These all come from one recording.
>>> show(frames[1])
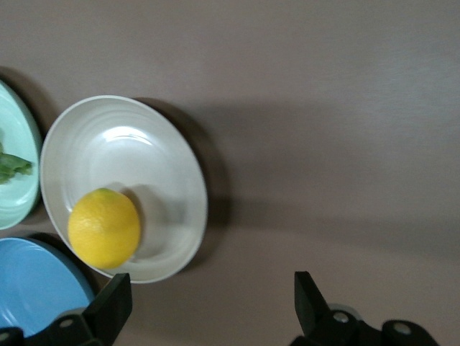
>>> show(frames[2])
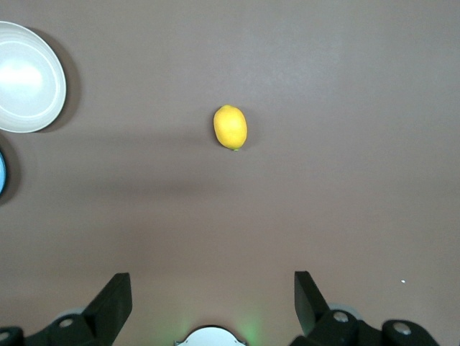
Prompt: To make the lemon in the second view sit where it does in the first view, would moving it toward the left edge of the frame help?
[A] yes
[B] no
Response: A

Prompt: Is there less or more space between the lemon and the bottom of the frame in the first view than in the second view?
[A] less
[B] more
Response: A

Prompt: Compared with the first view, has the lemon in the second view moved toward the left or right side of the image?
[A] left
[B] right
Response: B

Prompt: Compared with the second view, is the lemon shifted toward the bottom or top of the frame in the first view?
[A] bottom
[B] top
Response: A

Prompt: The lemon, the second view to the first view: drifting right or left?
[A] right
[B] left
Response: B

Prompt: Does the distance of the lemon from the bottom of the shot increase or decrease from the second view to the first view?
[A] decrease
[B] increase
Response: A

